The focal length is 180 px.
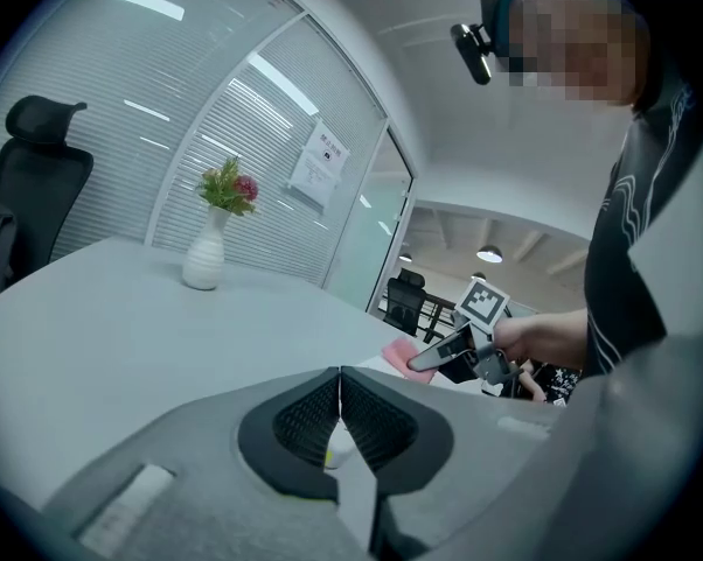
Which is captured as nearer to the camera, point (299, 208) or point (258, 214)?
point (258, 214)

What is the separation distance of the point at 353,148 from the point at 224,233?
3.732 ft

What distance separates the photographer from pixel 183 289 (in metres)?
0.309

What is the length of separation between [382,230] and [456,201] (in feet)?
3.736

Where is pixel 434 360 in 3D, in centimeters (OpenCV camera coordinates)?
(13.4, 12.8, 25.4)

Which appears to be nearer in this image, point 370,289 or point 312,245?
point 312,245

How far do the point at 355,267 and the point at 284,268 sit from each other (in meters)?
0.864

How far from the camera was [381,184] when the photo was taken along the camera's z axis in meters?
1.756

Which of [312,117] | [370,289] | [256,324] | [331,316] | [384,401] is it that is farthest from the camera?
[370,289]

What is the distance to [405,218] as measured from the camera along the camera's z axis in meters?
2.300

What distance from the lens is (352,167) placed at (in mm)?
1259

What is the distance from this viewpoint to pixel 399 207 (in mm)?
2236

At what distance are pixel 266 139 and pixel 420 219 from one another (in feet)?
13.334

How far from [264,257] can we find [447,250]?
4727 mm

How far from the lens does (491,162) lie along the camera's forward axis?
1.867 metres

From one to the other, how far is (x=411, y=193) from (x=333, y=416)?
2694 millimetres

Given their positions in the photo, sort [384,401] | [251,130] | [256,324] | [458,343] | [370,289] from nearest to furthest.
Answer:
[384,401] < [458,343] < [256,324] < [251,130] < [370,289]

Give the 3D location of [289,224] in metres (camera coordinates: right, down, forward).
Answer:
(-0.377, -0.342, 1.006)

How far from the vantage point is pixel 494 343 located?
20.7 cm

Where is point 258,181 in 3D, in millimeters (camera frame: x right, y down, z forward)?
(-477, -517, 776)

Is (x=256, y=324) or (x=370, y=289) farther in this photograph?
(x=370, y=289)

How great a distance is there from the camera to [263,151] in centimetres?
73.2

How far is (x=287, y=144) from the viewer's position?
2.673 ft
